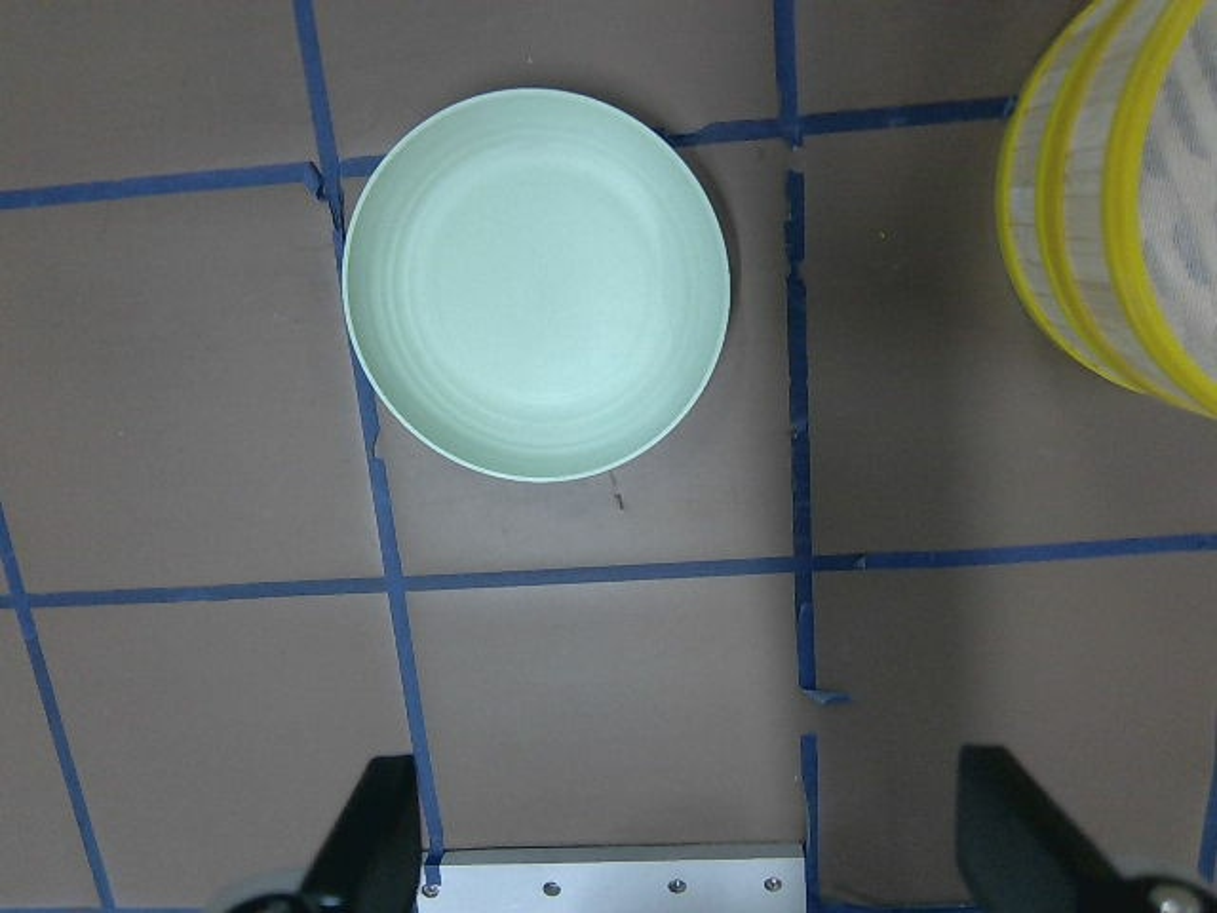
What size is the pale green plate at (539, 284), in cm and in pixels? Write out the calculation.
True size ≈ 19.8 cm
Edges: (397, 146), (674, 423)
Size in the image = √((674 − 397)² + (423 − 146)²) = 392 px
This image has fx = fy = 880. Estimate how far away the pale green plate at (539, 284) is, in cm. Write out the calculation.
Distance from the camera = focal length × true size ÷ size in the image = 880 × 19.8 ÷ 392 = 44.4 cm
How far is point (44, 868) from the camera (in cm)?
61.0
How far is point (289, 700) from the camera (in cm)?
56.0
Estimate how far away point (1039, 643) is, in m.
0.51
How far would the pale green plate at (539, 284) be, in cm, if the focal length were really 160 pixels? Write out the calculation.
Distance from the camera = focal length × true size ÷ size in the image = 160 × 19.8 ÷ 392 = 8.1 cm
